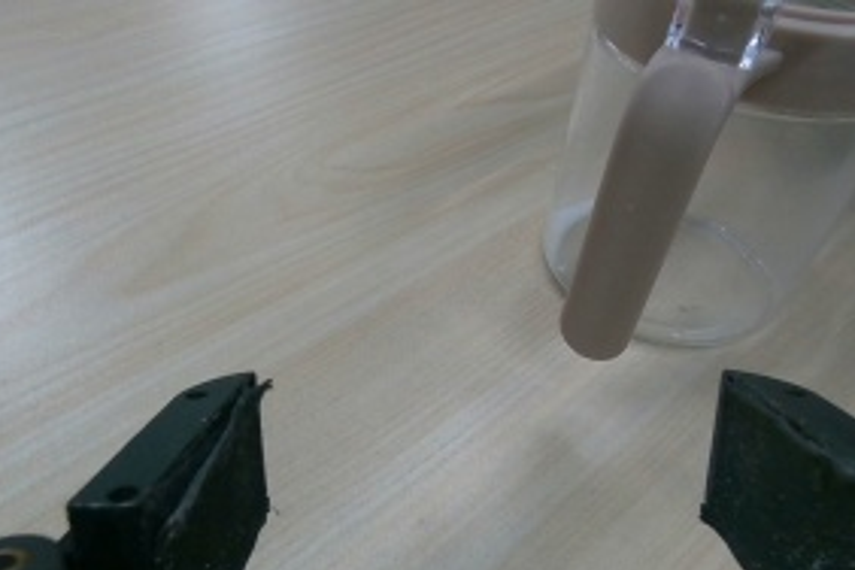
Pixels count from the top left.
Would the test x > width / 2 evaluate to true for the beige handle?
yes

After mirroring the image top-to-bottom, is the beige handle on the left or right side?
right

